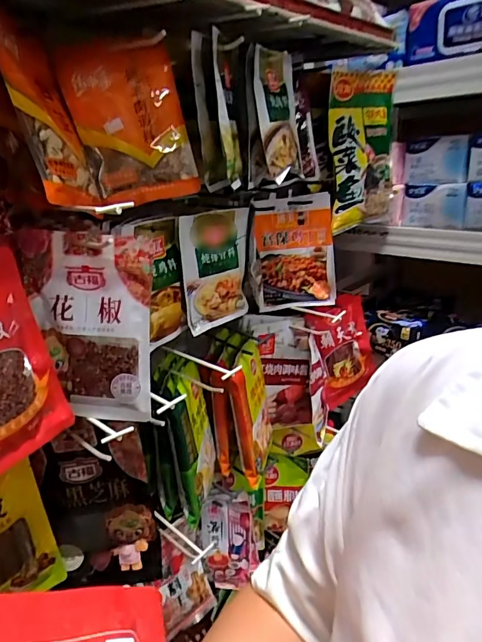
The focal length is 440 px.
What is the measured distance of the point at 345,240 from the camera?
1.011 meters

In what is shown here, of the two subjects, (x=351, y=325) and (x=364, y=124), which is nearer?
(x=364, y=124)

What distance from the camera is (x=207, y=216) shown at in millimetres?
620

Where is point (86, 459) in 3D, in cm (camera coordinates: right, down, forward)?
(-19.5, 17.5, 56.0)

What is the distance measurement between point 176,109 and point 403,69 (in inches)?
20.83

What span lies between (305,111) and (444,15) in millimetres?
312

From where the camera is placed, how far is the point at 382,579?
223mm

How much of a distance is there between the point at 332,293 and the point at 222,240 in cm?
28.3

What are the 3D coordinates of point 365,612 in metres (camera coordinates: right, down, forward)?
(0.064, 0.150, 0.228)

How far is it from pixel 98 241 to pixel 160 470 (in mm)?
390

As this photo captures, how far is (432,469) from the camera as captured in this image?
0.702ft

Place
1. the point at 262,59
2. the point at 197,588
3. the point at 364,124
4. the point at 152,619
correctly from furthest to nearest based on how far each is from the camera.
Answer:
the point at 364,124, the point at 197,588, the point at 262,59, the point at 152,619

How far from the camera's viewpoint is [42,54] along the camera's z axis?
0.480 metres

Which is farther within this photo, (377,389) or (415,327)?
(415,327)

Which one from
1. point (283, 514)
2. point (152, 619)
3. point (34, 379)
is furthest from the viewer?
point (283, 514)

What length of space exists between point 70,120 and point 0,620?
19.04 inches

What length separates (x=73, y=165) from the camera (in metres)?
0.447

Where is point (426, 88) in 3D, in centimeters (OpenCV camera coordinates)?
(35.0, -44.0, 83.7)

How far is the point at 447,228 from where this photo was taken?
35.71 inches

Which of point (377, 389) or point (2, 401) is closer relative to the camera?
point (377, 389)

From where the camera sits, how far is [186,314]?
0.676 m

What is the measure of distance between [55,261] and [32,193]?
0.072 m

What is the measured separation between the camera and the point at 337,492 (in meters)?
0.275
